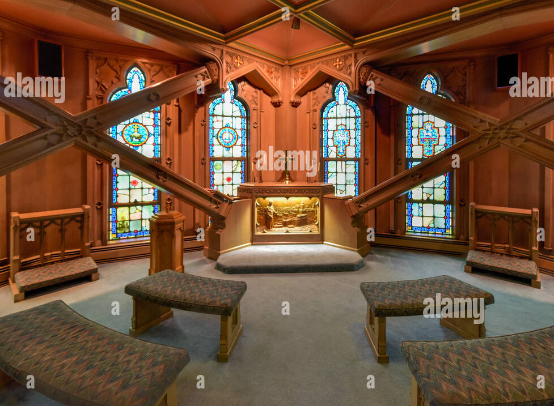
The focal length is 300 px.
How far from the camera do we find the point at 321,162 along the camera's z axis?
8434 mm

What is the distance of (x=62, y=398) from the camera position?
2.04 m

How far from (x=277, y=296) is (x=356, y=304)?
1206 millimetres

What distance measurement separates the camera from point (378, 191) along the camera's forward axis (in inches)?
248

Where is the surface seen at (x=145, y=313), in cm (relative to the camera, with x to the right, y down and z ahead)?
(-161, 136, 382)

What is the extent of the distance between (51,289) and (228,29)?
572cm

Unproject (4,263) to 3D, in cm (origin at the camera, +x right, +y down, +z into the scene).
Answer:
(-472, 103, 542)

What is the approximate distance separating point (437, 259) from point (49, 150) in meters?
7.31

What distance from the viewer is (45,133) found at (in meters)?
3.93

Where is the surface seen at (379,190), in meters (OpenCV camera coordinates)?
(2.19, -0.28, 6.29)

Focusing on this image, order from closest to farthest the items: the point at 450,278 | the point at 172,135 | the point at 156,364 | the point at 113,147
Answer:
the point at 156,364 → the point at 450,278 → the point at 113,147 → the point at 172,135

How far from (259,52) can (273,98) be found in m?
1.40

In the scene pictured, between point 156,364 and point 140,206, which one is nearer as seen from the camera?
point 156,364

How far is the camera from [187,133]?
7191 millimetres

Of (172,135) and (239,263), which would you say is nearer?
(239,263)

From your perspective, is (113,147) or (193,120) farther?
(193,120)

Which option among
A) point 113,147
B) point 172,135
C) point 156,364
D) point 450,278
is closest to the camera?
point 156,364

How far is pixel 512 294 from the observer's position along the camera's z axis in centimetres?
467

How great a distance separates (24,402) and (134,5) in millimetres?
5215

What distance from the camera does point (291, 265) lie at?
19.1 feet

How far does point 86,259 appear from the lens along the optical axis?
564cm

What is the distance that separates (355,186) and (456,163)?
313 centimetres

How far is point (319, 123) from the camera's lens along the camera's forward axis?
8.35 meters
